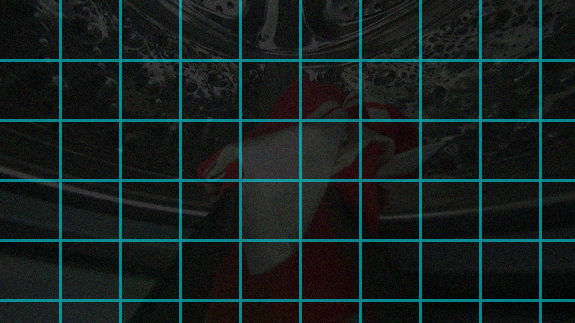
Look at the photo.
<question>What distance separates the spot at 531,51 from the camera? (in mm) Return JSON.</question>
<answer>{"answer_mm": 179}</answer>
